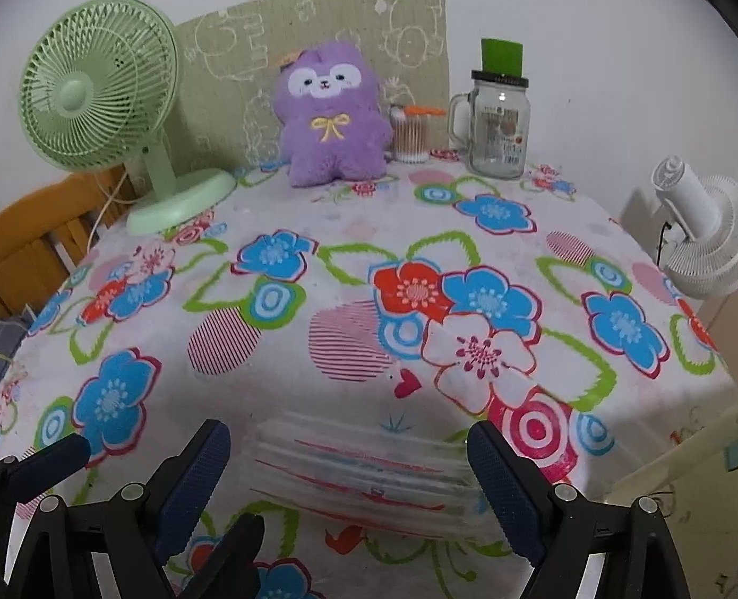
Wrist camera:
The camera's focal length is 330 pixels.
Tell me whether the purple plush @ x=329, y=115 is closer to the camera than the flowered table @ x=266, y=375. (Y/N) N
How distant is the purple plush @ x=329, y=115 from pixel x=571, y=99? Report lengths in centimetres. Roughly 42.8 cm in a straight line.
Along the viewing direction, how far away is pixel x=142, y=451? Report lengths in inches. That's 5.4 in.
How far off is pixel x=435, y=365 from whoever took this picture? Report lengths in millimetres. Close to 173 mm.
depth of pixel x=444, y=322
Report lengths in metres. 0.197 m, roughly.
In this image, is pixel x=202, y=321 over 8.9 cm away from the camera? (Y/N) Y
